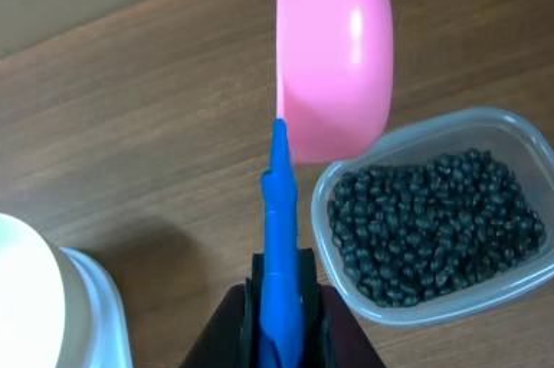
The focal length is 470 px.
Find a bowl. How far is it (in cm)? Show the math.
Location: (482, 128)
Edges: (416, 124), (478, 310)
Size in the image = √((478 - 416)² + (310 - 124)²) = 196 px
Actual size ≈ 12.2 cm
Depth = focal length · actual size / size in the image = 470 · 12.2 / 196 = 29.3 cm
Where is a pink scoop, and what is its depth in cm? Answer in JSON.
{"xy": [335, 51], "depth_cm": 12.7}
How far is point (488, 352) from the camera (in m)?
0.320
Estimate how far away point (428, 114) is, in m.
0.400
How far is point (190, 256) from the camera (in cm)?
39.2
